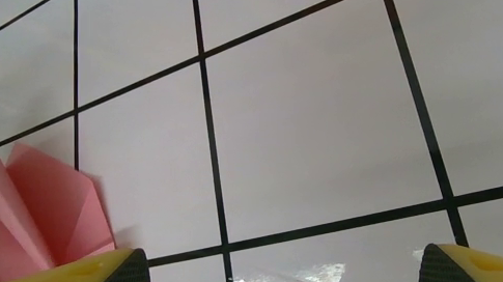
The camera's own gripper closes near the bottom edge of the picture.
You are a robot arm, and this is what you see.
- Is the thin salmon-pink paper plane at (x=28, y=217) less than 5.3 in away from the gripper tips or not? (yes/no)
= No
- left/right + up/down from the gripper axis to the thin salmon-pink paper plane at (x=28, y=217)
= Left: 5.7 in, then down: 3.3 in
